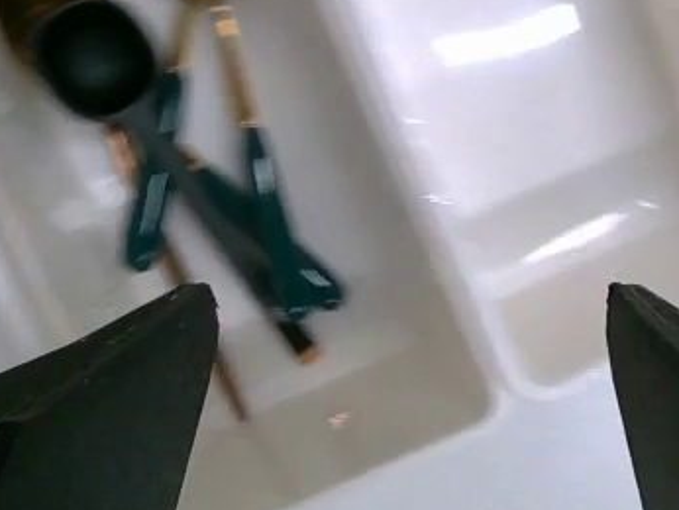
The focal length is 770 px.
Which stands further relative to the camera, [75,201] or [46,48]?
[75,201]

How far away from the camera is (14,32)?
0.310 m

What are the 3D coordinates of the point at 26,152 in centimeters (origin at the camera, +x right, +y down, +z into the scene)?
(-11.9, -4.0, 30.9)

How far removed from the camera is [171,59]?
334 mm

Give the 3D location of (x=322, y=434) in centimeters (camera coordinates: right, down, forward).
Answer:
(-0.6, 7.3, 32.0)

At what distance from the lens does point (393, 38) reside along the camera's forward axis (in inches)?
12.88

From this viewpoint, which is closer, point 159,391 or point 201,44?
point 159,391

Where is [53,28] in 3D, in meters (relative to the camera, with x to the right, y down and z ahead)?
(-0.108, -0.087, 0.302)

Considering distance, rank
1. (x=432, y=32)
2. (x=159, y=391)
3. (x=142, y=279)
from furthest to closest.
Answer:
(x=142, y=279) > (x=432, y=32) > (x=159, y=391)

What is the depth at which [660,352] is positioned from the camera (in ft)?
0.357

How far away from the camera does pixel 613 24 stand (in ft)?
1.066

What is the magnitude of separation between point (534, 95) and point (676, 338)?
0.799 feet

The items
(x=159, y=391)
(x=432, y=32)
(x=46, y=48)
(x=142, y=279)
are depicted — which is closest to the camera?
(x=159, y=391)

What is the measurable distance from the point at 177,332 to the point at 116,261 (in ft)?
0.725

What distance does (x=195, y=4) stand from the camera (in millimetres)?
330

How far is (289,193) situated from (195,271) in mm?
54

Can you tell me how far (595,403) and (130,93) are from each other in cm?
24.8

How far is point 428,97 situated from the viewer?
1.086ft

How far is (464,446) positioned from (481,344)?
0.400 ft

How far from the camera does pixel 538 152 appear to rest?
335 mm

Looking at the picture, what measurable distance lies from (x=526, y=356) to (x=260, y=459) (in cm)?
11.8

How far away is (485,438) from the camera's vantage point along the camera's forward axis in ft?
1.189
